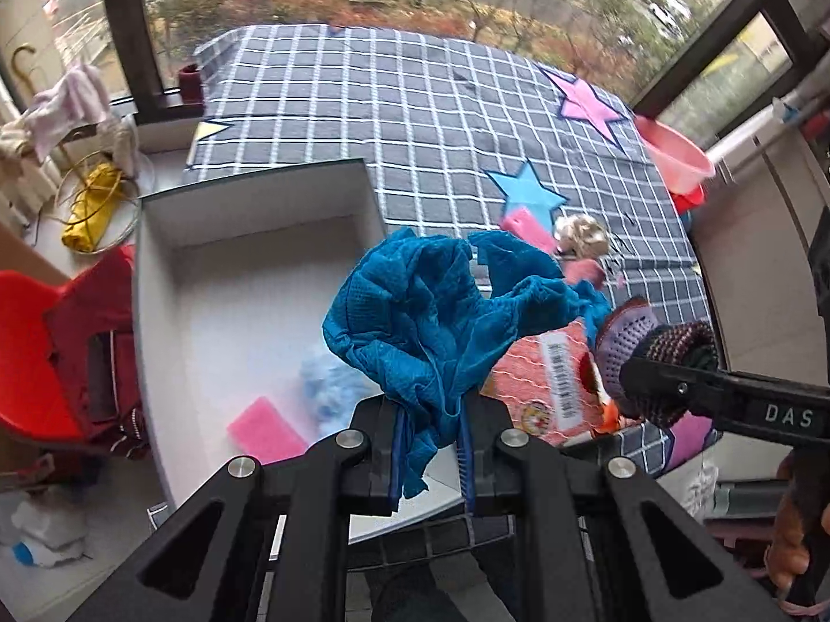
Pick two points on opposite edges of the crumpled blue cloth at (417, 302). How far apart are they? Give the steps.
True span ≈ 4.8 cm
Edge pixels: (370, 250), (486, 377)
Span in pixels = √((486 - 370)² + (377 - 250)²) = 172 px
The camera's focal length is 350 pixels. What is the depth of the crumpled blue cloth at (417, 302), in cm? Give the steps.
Depth = focal length · true span / span in pixels = 350 · 4.8 / 172 = 9.8 cm
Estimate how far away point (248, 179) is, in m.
0.25
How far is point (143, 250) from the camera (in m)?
0.21
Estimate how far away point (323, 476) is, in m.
0.07
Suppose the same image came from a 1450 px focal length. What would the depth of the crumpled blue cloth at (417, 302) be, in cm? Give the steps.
Depth = focal length · true span / span in pixels = 1450 · 4.8 / 172 = 40.5 cm
